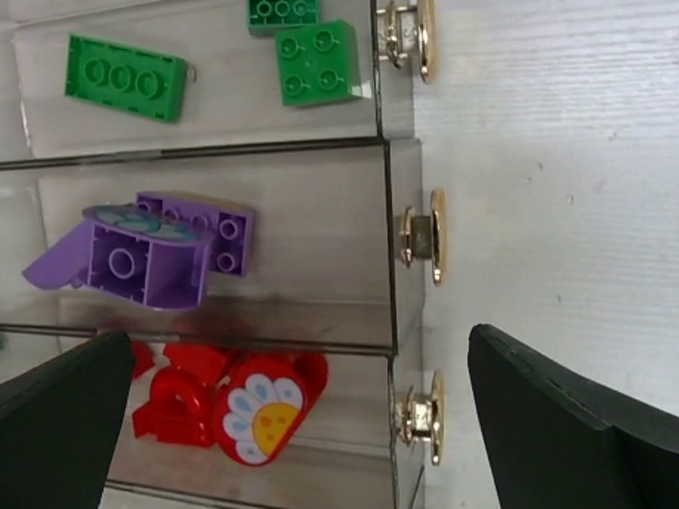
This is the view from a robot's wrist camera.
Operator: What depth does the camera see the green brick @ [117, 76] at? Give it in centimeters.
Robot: 29.8
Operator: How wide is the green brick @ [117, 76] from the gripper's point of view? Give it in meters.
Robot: 0.031
